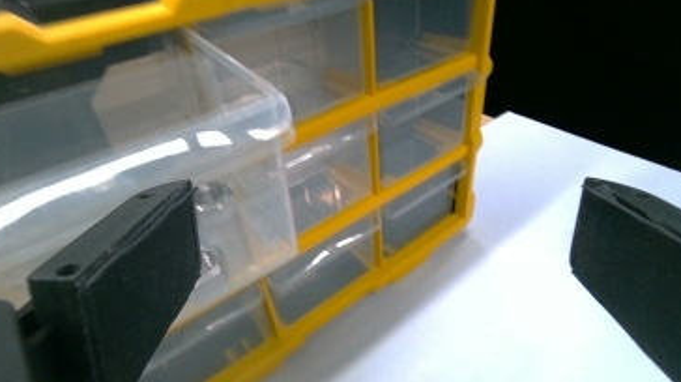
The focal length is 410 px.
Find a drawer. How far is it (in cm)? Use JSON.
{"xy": [317, 276], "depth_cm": 36.3}
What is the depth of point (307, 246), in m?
0.326
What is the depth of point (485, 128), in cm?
67.4
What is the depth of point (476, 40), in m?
0.356
